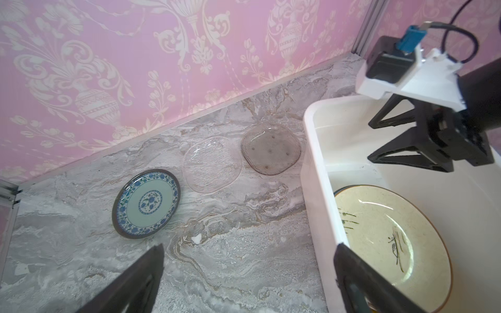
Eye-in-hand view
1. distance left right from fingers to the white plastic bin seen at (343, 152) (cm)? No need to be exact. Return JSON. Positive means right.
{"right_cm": 22}
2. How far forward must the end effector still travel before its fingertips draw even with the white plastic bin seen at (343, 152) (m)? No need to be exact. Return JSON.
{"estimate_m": 0.29}
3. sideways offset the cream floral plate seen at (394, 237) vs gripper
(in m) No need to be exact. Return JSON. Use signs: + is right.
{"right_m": 0.24}
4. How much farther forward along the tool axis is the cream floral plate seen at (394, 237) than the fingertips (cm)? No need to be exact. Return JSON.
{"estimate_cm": 14}
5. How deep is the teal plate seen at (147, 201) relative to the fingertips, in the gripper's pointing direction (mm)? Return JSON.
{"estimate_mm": 258}
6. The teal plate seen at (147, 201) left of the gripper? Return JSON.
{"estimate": true}
